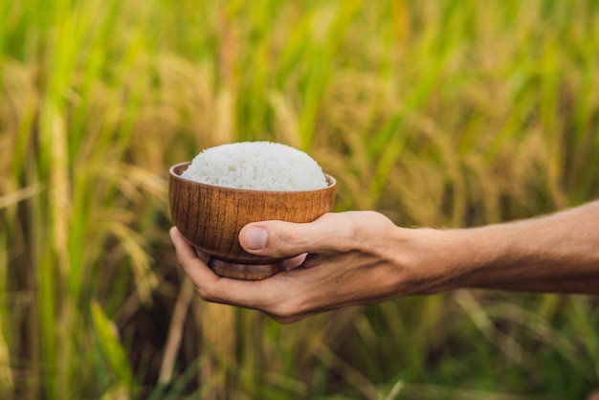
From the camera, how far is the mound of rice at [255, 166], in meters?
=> Depth: 0.743 meters.
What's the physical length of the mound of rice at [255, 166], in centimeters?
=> Roughly 8.9 centimeters.
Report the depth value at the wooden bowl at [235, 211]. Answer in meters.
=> 0.720 meters, roughly.
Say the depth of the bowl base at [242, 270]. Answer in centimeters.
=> That's 76.5 centimeters.
